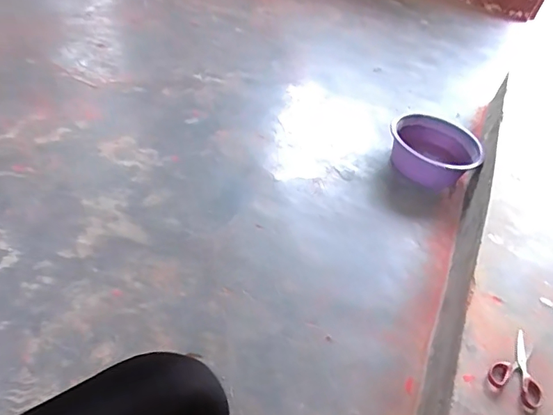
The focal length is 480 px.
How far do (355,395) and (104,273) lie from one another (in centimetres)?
56.4

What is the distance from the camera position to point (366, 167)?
4.786ft

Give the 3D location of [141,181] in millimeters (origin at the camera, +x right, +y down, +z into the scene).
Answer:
(-351, -68, 1258)

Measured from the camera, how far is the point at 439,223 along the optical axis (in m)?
1.353

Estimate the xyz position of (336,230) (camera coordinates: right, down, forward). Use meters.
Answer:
(0.154, 0.060, 1.247)

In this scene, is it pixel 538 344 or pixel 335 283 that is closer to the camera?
pixel 538 344

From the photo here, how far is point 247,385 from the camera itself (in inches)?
34.74

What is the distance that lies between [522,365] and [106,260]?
829 mm

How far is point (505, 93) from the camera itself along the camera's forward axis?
1658 mm

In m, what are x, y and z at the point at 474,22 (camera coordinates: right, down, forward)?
(1.066, -0.993, 2.601)

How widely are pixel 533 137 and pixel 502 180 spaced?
1.089ft

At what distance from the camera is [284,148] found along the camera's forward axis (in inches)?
55.99

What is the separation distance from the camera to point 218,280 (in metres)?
1.047

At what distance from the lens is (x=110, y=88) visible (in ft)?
4.912

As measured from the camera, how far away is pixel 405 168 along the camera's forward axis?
1.465m

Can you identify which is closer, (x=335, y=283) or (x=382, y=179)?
(x=335, y=283)

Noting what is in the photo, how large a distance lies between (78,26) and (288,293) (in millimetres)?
1434

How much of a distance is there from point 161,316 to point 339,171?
2.262ft

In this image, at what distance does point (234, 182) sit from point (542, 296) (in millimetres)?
749

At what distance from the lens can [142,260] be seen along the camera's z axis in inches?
41.75

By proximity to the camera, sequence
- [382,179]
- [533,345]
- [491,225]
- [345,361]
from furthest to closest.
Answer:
[382,179]
[491,225]
[345,361]
[533,345]

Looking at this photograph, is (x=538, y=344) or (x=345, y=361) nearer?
(x=538, y=344)

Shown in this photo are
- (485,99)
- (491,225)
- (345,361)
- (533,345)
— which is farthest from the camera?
(485,99)
